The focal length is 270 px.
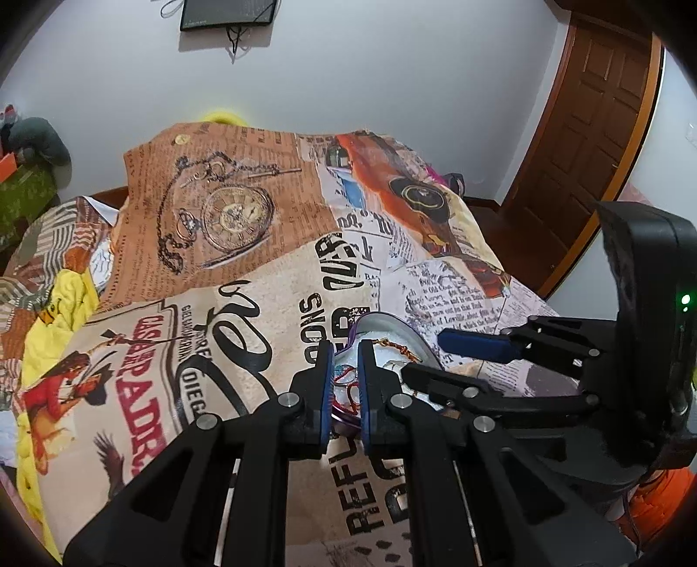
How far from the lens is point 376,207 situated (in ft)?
1.729

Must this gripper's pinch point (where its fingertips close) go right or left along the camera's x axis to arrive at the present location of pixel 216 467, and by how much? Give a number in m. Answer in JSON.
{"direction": "left", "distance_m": 0.035}

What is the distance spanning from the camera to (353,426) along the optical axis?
156 mm

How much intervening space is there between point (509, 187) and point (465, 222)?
67.67 inches

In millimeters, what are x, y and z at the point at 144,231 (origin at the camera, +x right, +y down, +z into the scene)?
(-357, -87, 362)

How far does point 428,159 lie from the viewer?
155.3cm

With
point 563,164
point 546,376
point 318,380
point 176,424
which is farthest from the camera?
point 563,164

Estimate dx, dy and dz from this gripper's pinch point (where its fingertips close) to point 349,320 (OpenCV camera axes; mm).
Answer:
(1, 0, 105)

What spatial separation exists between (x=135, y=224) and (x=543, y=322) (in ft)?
1.895

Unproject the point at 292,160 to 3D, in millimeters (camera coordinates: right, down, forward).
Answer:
(-118, -252, 512)

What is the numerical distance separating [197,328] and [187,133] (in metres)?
0.420

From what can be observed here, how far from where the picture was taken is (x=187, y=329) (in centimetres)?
24.6

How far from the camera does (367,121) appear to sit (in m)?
1.246

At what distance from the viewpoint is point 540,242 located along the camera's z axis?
162.9cm

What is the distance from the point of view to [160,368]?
0.165 m

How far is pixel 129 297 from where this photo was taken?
31.3cm

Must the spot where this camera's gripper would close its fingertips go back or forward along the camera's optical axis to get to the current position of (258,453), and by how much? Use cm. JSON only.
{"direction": "back", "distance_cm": 7.5}

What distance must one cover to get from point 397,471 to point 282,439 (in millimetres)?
131

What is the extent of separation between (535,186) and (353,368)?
2131mm

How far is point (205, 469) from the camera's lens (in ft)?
0.155

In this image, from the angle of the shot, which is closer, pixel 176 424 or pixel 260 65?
pixel 176 424

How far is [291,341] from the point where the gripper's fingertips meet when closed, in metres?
0.107

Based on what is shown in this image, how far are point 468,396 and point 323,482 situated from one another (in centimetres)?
11.8

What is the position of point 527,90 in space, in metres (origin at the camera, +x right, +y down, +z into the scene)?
(1.297, -1.383, 1.230)

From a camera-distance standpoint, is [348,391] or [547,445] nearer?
[547,445]

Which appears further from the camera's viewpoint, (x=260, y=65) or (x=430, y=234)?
(x=260, y=65)

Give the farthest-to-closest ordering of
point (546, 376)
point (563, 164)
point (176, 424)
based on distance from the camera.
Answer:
point (563, 164)
point (546, 376)
point (176, 424)
